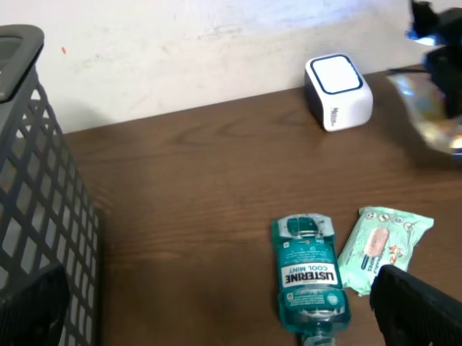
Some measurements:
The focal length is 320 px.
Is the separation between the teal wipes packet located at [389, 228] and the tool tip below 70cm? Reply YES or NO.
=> YES
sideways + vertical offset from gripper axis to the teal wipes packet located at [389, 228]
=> right 20.3cm / down 15.4cm
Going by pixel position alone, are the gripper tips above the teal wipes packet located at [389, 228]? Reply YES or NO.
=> NO
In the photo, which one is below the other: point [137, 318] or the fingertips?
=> point [137, 318]
